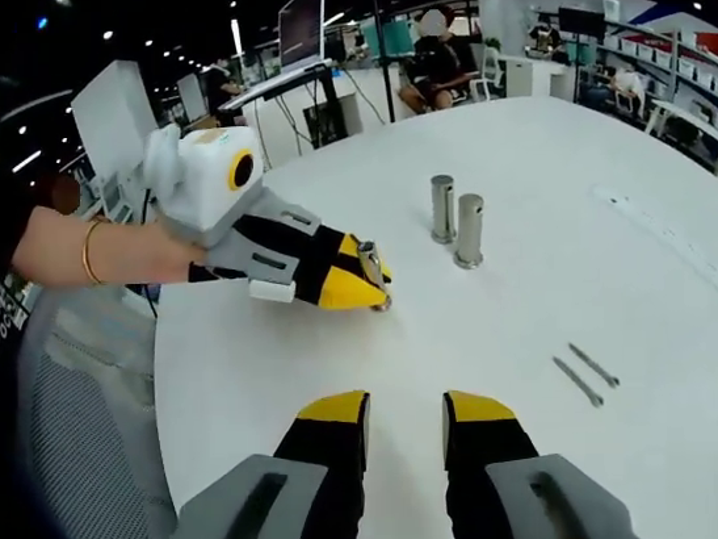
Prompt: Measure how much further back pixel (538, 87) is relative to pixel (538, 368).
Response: 2.03 m

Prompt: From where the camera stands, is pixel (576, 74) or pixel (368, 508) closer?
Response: Pixel (368, 508)

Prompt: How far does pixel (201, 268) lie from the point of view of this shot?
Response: 0.20 m

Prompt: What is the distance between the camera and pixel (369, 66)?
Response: 1.63 m

